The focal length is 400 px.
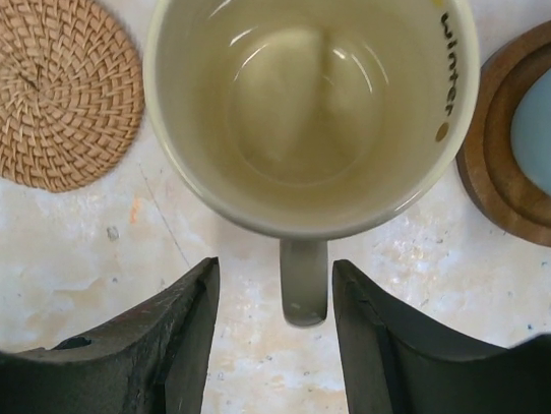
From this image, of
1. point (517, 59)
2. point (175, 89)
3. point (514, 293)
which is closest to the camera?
point (175, 89)

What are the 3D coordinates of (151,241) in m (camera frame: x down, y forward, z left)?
(0.018, 0.206, 0.063)

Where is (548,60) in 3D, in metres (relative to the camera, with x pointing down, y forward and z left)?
(-0.068, 0.181, -0.127)

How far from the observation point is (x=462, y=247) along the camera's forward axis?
0.202m

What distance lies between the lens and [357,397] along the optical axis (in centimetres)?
10.1

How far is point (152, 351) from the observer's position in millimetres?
72

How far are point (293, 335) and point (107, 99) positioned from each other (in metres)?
0.150

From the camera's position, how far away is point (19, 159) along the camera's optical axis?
19.8 centimetres

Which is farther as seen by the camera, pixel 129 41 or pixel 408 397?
pixel 129 41

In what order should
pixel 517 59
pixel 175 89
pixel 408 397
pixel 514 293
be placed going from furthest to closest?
pixel 514 293
pixel 517 59
pixel 175 89
pixel 408 397

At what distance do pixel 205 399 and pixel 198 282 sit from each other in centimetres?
13.2

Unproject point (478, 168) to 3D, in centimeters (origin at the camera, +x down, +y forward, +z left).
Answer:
(-1.8, 18.6, -9.6)

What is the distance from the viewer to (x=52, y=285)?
21.1 centimetres

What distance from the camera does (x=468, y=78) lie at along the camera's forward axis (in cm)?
9.0

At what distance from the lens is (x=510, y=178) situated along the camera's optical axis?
188mm

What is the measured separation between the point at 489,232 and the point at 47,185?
224 mm

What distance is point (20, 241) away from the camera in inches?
8.20

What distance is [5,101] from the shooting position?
19.3 cm

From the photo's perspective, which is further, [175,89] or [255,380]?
[255,380]

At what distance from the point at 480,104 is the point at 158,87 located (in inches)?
5.99

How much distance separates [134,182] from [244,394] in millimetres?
127

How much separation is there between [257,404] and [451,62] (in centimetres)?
19.5
